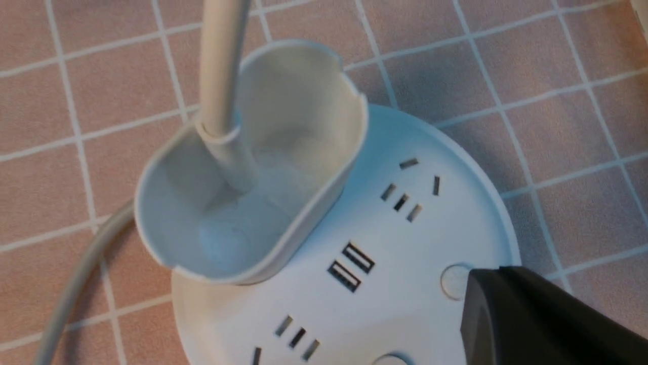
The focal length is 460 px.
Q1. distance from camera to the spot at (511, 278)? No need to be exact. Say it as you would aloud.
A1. One hundred eight millimetres

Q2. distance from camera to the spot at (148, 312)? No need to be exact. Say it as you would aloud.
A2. One hundred eighty-six millimetres

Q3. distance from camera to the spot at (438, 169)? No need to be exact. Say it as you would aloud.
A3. One hundred seventy-two millimetres

